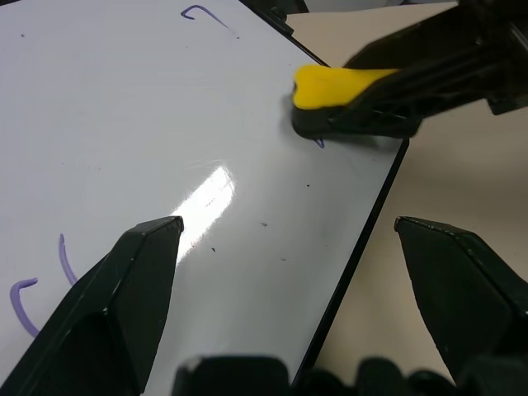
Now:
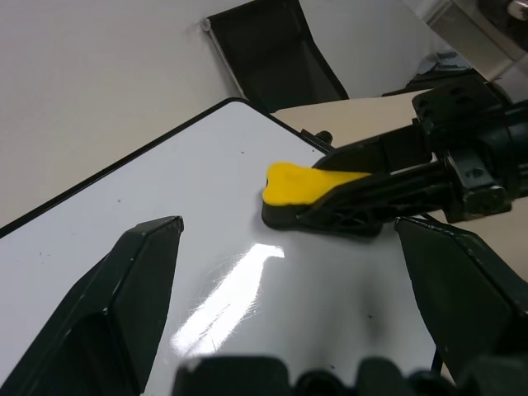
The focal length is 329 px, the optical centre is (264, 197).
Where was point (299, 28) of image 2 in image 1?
out of view
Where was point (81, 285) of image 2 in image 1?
on the gripper
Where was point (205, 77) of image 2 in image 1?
out of view
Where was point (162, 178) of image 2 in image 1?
[94, 24]
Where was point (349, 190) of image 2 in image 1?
moved
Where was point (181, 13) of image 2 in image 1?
out of view
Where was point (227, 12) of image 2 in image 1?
out of view
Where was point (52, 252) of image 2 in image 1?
out of view
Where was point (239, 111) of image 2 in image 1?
out of view
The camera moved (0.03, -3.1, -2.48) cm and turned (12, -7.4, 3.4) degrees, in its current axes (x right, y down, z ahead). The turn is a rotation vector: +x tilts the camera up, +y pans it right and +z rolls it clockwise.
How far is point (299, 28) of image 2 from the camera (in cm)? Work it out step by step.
In image 1: out of view, so can't triangulate
Depth ~ 94.5 cm
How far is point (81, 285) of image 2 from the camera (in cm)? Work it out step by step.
In image 1: it moves with the camera, so can't triangulate
Depth ~ 6.4 cm
